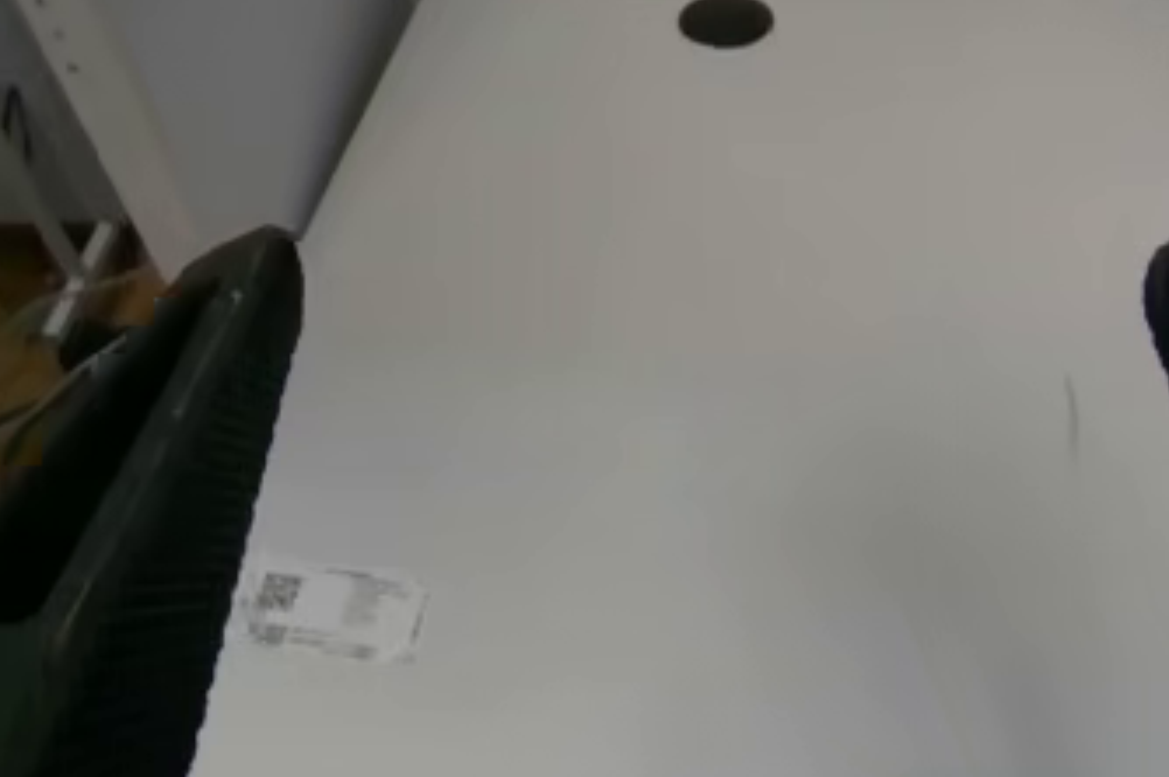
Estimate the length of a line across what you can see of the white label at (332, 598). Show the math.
Real size ≈ 3.3 cm
Edges: (323, 652), (338, 570)
Size in pixels = √((338 - 323)² + (652 - 570)²) = 83 px
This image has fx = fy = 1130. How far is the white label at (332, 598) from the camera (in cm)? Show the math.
Distance from the camera = focal length · real size / size in pixels = 1130 · 3.3 / 83 = 44.9 cm
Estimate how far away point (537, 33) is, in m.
0.713
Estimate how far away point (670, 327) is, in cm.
54.7
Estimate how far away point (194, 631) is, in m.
0.090
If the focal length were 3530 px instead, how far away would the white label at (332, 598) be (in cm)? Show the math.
Distance from the camera = focal length · real size / size in pixels = 3530 · 3.3 / 83 = 140.3 cm
